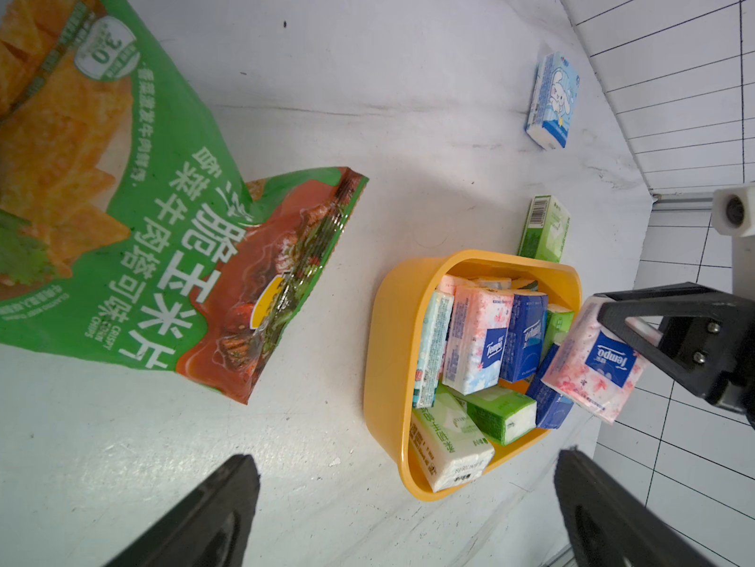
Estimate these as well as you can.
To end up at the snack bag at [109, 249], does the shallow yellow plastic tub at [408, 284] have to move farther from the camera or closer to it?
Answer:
closer
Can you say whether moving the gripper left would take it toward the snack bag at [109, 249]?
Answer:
yes
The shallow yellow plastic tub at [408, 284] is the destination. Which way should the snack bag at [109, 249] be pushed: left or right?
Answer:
right
